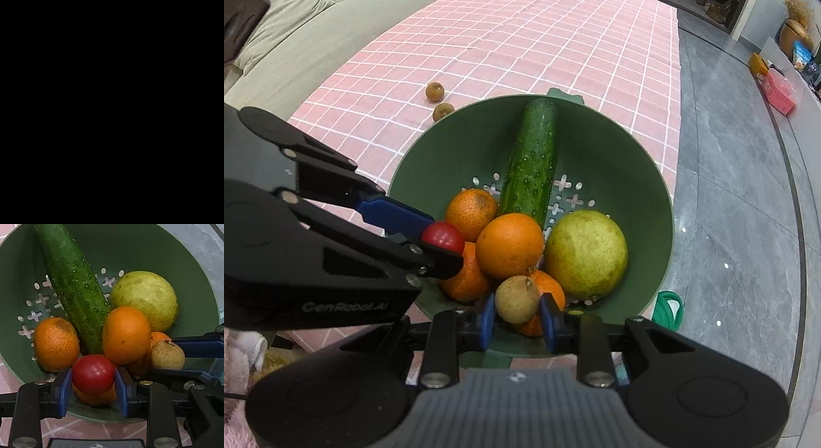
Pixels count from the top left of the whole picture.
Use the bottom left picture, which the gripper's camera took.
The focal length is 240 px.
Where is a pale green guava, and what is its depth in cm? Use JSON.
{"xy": [146, 298], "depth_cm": 21.3}
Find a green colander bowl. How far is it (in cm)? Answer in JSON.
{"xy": [198, 269], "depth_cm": 21.8}
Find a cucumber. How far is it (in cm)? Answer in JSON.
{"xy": [72, 282], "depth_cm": 19.6}
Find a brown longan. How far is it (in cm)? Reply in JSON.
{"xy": [167, 355], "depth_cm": 17.1}
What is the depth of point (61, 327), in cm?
19.9
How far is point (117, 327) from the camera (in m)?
0.174
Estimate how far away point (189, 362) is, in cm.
19.3
